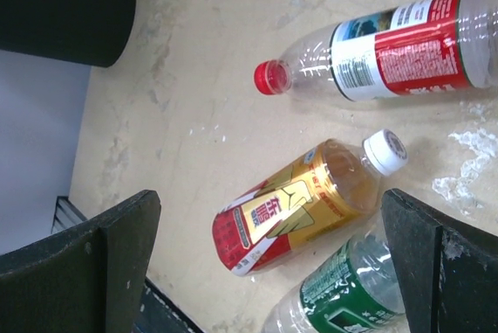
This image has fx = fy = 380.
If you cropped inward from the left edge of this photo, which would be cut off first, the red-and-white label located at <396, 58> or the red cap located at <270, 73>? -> the red cap
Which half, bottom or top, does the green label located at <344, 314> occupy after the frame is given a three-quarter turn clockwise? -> top
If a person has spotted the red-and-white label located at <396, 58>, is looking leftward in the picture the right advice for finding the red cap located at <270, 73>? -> yes
